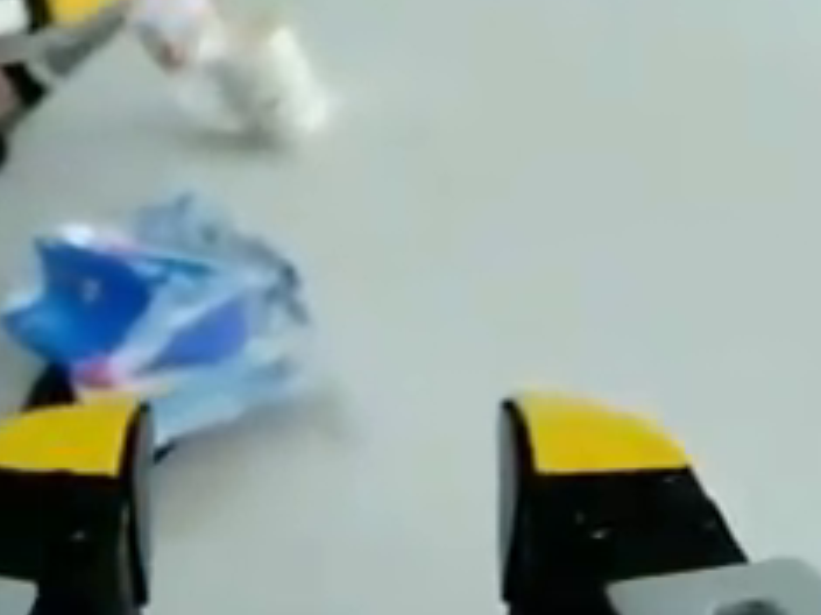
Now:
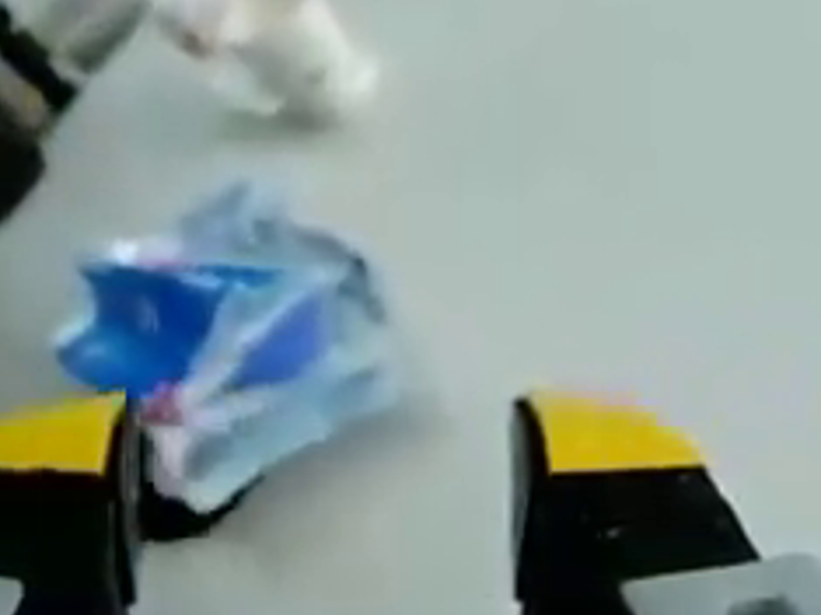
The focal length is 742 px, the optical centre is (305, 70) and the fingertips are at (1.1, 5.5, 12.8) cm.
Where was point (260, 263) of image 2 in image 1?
[200, 260]
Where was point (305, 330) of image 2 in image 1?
[232, 322]
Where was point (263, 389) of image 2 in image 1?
[185, 368]
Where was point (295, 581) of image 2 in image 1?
[194, 545]
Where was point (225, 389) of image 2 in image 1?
[152, 364]
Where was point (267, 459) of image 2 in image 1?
[177, 430]
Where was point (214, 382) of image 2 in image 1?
[144, 356]
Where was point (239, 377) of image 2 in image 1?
[166, 355]
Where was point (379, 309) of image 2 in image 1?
[302, 312]
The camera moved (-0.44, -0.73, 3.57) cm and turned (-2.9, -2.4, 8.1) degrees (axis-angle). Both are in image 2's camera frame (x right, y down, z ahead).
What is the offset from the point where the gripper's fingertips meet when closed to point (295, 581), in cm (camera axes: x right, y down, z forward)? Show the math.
Match in image 1: (194, 545)
Lens distortion: too large to triangulate
Estimated depth ≈ 24.3 cm
Right of the camera ≈ -0.4 cm
Down from the camera ≈ 20.3 cm
Offset = (right, down, depth) − fingertips = (-0.4, 20.3, 24.3) − (1.1, 5.5, 12.8) = (-1.5, 14.8, 11.5) cm
Would closing now pinch that exact spot? no
